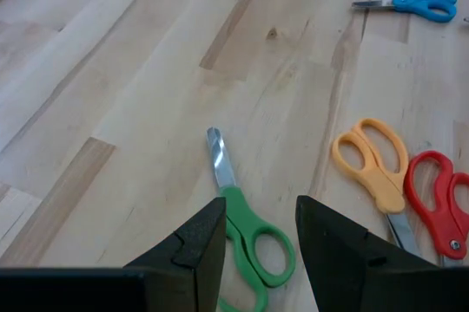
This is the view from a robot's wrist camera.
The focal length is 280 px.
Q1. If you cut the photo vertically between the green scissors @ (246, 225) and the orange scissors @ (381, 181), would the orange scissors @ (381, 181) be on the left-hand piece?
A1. no

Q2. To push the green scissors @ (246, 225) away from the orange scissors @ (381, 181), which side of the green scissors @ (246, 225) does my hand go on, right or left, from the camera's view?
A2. right

